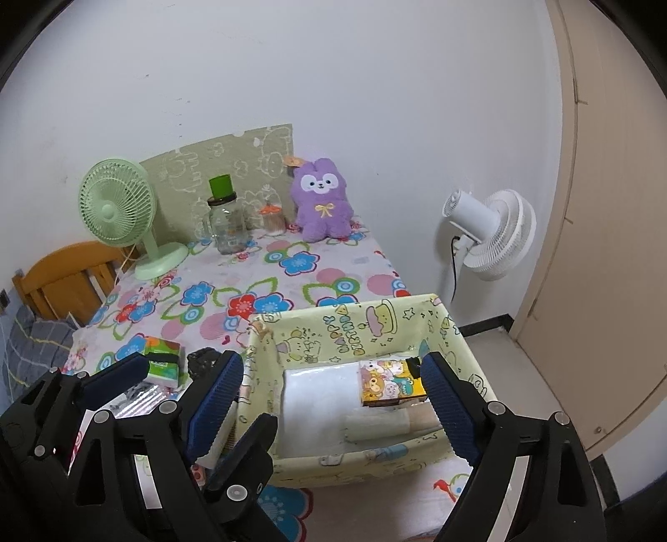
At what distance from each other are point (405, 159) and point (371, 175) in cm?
11.5

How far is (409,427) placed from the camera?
211mm

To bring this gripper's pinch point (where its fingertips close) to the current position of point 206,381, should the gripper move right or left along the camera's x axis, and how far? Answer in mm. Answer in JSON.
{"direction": "left", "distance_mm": 49}

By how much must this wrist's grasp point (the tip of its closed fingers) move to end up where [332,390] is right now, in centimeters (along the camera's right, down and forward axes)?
(0.1, 8.3, 14.7)

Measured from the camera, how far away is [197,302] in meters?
0.444

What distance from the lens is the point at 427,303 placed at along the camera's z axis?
0.865ft

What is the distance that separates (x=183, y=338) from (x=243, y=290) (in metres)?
0.146

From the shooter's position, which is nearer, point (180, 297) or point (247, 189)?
point (180, 297)

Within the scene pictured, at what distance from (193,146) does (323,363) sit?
63.9 centimetres

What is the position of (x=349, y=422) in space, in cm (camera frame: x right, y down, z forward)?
(1.7, 13.3, 22.5)

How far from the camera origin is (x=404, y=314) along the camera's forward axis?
0.266m

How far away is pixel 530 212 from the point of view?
1.687ft

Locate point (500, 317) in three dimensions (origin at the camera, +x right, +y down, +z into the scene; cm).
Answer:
(91.6, 17.2, 117.3)

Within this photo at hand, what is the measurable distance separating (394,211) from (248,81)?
0.570 metres

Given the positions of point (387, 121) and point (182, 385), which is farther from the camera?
point (387, 121)

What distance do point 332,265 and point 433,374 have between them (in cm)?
41.9

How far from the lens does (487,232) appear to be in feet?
1.995

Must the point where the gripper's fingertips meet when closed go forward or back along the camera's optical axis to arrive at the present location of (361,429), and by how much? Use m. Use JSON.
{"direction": "forward", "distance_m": 0.088}

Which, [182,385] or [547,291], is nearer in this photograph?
[182,385]

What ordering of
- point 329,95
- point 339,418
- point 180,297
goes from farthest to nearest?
point 329,95 → point 180,297 → point 339,418

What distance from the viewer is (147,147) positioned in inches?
19.83

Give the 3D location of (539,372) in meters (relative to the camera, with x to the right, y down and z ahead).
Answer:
(1.072, 0.445, 0.945)

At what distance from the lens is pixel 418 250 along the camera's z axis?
0.845 metres

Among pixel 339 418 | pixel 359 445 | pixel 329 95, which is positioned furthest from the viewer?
pixel 329 95

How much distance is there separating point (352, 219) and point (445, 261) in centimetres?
42.4

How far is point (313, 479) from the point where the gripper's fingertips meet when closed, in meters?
0.110

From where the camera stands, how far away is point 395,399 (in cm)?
23.6
